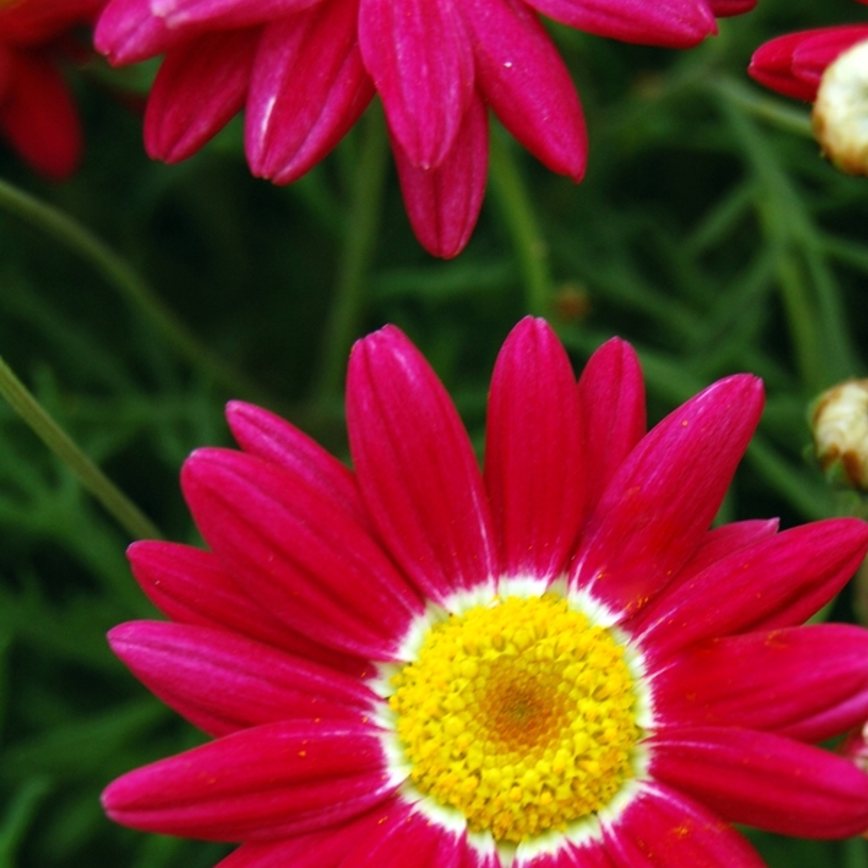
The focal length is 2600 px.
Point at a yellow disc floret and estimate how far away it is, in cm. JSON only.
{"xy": [518, 716], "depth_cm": 19.2}
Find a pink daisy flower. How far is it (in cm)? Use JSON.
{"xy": [502, 728], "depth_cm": 19.2}
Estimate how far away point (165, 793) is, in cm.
17.4
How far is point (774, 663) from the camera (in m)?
0.18
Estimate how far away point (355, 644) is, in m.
0.19
